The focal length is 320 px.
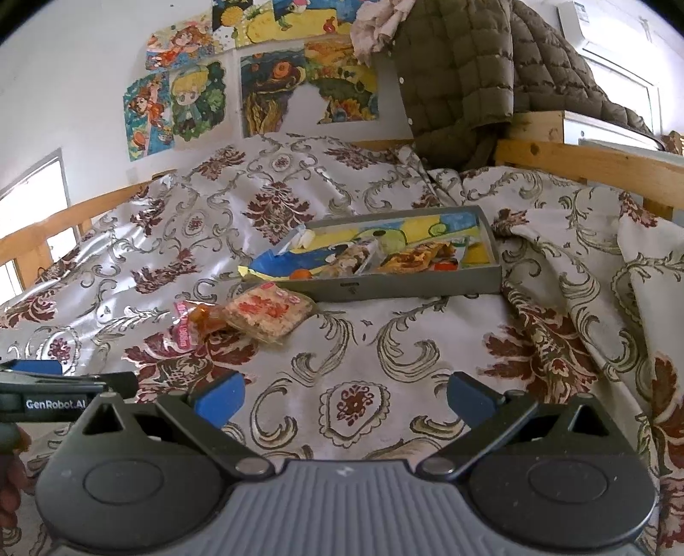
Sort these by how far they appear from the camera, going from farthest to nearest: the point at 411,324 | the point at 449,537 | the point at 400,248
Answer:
the point at 400,248 > the point at 411,324 > the point at 449,537

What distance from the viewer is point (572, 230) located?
0.316 metres

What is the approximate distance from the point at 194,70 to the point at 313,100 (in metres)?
0.534

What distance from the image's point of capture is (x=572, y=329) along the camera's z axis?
0.250m

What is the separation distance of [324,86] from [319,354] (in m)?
1.128

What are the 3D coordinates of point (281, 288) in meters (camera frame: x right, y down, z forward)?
(-0.087, -0.012, 0.415)

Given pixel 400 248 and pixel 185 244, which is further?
pixel 185 244

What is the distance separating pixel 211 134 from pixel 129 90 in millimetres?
520

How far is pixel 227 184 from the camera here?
0.737 m

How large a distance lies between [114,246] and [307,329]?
492 millimetres

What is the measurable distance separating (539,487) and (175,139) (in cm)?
145.2

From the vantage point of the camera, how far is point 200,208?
68.0 cm

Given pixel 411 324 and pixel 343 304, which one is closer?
pixel 411 324

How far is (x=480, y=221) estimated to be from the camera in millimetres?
502

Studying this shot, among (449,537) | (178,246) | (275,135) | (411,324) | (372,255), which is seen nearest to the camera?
(449,537)

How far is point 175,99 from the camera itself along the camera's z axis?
0.989 meters

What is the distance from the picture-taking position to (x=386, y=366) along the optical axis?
28.5 cm

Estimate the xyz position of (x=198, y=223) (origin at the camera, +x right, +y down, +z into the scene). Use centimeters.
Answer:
(-34.0, -17.0, 65.8)

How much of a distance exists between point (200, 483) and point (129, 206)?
0.948m

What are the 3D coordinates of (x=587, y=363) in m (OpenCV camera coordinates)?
(0.203, 0.056, 0.207)

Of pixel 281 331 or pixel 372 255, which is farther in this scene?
pixel 372 255

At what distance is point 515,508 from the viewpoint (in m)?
0.039

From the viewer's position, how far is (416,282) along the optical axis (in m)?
0.366
